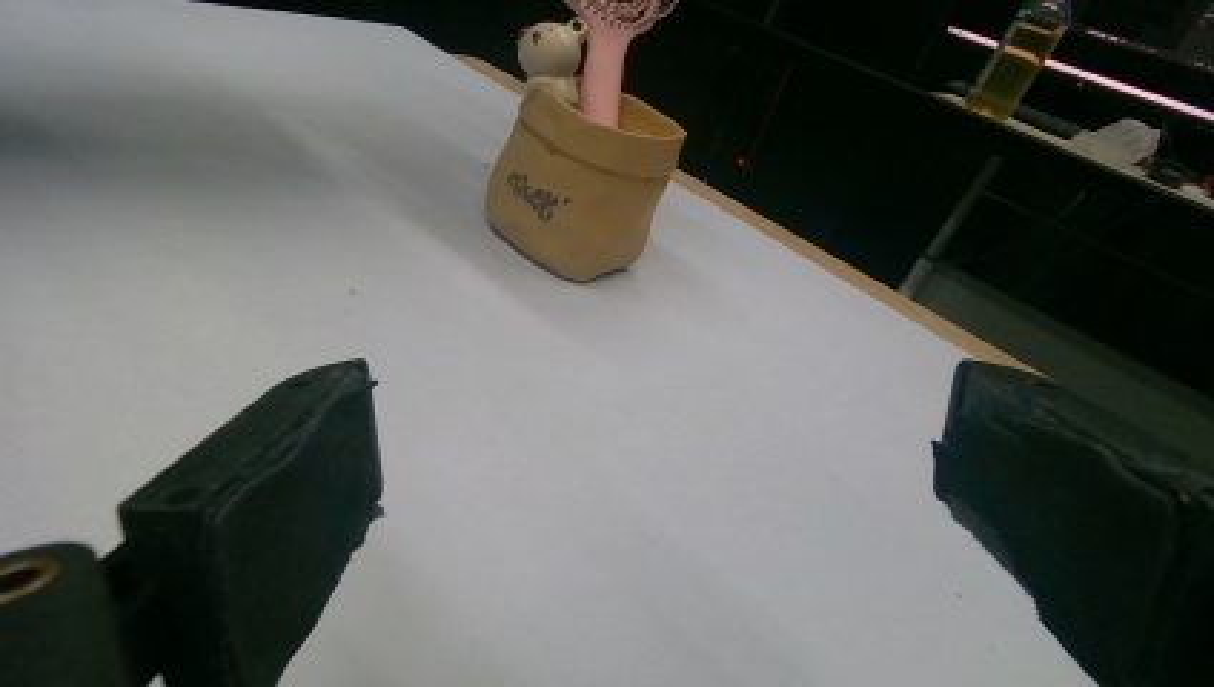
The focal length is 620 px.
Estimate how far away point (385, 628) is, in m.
0.143
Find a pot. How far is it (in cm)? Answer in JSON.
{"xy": [579, 196], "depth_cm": 27.9}
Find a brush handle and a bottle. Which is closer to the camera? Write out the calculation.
Brush handle: at (608, 67), depth ≈ 29.7 cm
Bottle: at (1020, 55), depth ≈ 103.6 cm
Depths: 29.7 < 103.6
Closer: brush handle
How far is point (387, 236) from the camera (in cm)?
28.7
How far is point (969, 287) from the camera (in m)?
1.535
